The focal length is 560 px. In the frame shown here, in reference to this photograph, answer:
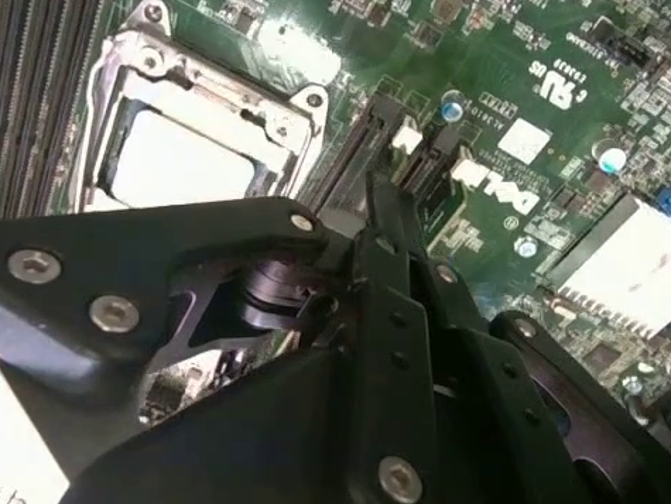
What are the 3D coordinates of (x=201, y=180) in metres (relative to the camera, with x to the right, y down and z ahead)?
(-0.047, -0.025, 0.195)

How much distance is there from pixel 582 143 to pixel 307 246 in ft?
0.37

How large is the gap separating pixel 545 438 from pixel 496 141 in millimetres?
121

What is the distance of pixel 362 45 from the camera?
6.68 inches

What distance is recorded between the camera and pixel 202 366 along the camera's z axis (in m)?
0.26

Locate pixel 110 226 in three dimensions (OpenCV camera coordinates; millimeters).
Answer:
(-36, -4, 90)

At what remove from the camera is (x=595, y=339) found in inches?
8.94

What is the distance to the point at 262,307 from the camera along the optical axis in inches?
4.50

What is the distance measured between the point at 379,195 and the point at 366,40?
5.2 cm

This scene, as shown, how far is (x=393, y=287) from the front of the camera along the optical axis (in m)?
0.11

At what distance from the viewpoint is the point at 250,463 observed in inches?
2.68

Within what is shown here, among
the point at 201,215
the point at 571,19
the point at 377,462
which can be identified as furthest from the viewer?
the point at 571,19

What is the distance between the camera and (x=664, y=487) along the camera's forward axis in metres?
0.09

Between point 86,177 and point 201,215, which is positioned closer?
point 201,215

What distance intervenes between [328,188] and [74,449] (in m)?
0.14

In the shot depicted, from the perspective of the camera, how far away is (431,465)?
0.07m

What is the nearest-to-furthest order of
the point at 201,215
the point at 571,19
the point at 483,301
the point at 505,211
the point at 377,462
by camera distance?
the point at 377,462 → the point at 201,215 → the point at 571,19 → the point at 505,211 → the point at 483,301

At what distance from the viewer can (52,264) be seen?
77 millimetres

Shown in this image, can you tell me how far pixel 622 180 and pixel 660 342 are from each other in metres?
0.08

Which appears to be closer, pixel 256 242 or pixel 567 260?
pixel 256 242

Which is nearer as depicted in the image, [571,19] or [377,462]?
[377,462]

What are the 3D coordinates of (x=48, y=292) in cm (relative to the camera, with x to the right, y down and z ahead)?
(-3.7, 0.5, 7.3)
